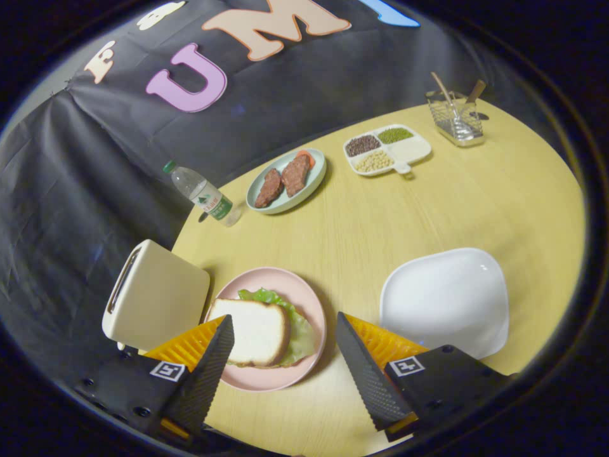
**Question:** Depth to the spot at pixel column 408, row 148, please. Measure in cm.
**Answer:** 32.5

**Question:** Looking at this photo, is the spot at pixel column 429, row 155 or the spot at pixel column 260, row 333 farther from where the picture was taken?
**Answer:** spot at pixel column 429, row 155

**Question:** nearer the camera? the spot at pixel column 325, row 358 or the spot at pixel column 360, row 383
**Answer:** spot at pixel column 360, row 383

